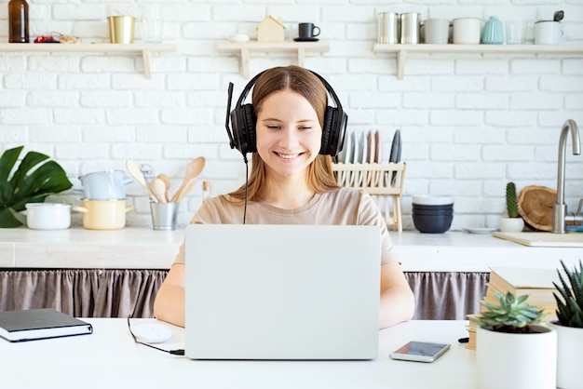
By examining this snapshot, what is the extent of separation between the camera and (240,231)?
1170 millimetres

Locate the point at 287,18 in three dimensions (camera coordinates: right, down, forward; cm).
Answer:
(-2, -78, 333)

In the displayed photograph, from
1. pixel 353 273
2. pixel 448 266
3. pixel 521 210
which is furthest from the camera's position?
pixel 521 210

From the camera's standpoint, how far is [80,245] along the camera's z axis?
9.02ft

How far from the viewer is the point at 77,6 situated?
3.36 meters

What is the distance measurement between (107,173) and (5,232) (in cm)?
47

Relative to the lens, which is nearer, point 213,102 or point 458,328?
point 458,328

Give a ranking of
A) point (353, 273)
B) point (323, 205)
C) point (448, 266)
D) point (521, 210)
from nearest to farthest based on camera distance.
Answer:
point (353, 273), point (323, 205), point (448, 266), point (521, 210)

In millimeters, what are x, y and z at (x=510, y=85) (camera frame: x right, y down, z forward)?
(969, -484, 3350)

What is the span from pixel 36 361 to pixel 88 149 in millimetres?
2292

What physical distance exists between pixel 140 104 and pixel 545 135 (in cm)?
180

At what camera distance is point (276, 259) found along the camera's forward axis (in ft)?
3.82

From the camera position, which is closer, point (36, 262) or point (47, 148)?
point (36, 262)

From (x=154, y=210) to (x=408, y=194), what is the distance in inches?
43.9

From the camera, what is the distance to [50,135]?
340 centimetres

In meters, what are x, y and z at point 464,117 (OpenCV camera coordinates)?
(0.77, -0.34, 3.36)

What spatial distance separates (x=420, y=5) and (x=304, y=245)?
95.0 inches

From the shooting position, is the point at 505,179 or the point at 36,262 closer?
the point at 36,262

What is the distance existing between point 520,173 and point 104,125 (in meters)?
1.86

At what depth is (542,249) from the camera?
273cm

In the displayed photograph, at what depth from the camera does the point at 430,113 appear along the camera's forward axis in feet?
11.0

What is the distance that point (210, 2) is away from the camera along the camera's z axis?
334cm

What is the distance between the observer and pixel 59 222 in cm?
317
